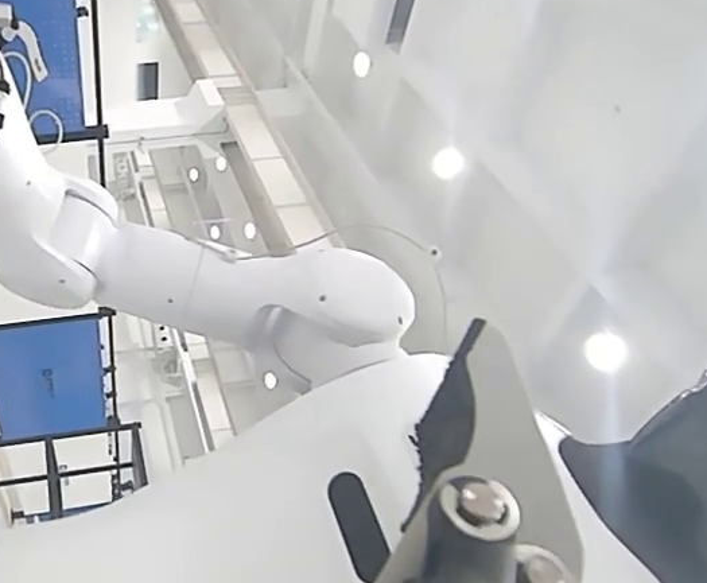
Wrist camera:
<question>is the camera less than 1000 centimetres away from the spot at pixel (260, 86)</question>
<answer>yes</answer>
<question>Depth comparison between the spot at pixel (340, 131) and the spot at pixel (276, 477): which is farther?</question>
<answer>the spot at pixel (340, 131)</answer>
<question>farther from camera: the spot at pixel (656, 214) than the spot at pixel (531, 428)?</question>
<answer>yes</answer>
<question>From the camera, how far is the spot at pixel (395, 107)? Don't use digits.</question>
<answer>five hundred seventy-one centimetres</answer>
